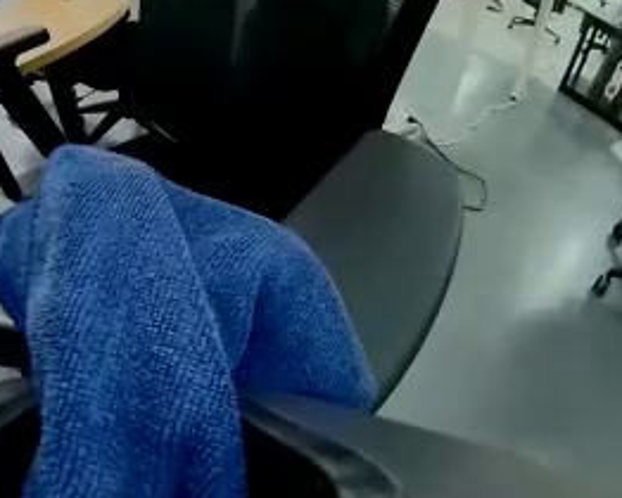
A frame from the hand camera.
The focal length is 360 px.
the point at <454, 122> vs the point at <435, 387> depth delta: 0.81 m.
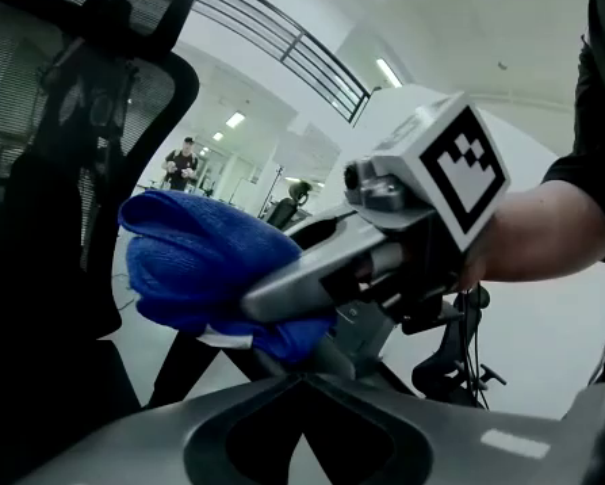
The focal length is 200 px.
the point at <385, 367> vs the point at <452, 342> depth delta: 0.69 m.
